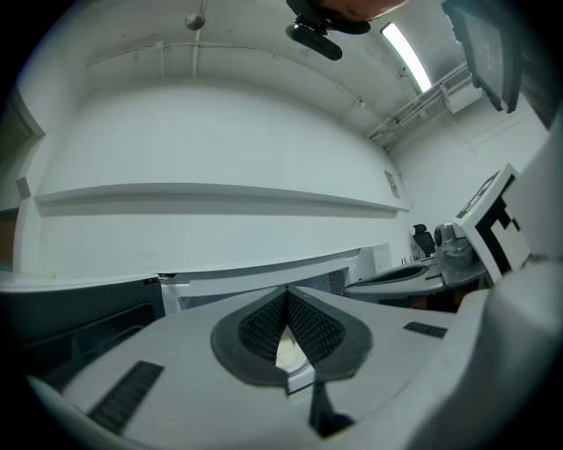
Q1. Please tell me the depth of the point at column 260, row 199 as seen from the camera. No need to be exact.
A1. approximately 3 ft

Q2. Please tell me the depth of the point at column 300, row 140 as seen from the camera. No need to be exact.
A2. approximately 4 ft

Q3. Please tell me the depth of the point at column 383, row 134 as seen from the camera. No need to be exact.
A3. approximately 7 ft

